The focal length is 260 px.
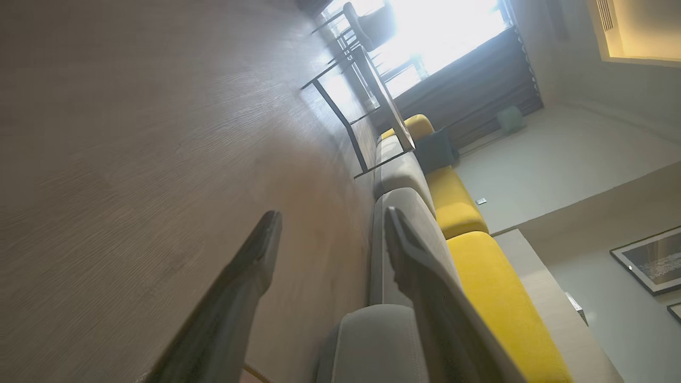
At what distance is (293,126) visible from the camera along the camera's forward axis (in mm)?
1350

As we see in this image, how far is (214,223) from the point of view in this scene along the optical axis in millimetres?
688

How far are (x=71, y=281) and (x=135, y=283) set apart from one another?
0.097 m

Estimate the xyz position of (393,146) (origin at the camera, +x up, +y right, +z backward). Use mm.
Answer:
(348, 533, -2531)

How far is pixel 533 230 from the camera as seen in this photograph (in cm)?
210.8

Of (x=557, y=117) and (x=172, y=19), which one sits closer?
(x=172, y=19)

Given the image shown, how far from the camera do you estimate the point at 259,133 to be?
3.499 feet

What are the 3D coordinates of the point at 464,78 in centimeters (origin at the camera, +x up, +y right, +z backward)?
(135.5, 165.6, -339.2)

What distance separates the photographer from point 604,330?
1525 mm

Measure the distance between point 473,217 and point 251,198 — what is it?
5.762 feet

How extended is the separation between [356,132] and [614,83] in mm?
2749

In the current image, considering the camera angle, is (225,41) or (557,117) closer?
(225,41)

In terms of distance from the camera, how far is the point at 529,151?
9.298 feet

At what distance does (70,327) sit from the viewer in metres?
0.371

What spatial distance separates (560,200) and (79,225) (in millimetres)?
2793

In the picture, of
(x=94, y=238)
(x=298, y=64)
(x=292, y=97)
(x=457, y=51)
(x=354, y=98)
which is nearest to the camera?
(x=94, y=238)

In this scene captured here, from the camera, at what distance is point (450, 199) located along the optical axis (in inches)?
90.59

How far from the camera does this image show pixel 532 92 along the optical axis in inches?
131.80

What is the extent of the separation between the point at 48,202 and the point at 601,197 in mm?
2982

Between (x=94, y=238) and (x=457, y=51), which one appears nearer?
(x=94, y=238)

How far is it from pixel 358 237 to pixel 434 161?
1.859 m

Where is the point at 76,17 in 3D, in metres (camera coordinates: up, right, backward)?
(0.402, -0.639, -0.600)

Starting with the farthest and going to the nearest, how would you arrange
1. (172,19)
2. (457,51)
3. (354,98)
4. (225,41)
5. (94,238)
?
(457,51)
(354,98)
(225,41)
(172,19)
(94,238)
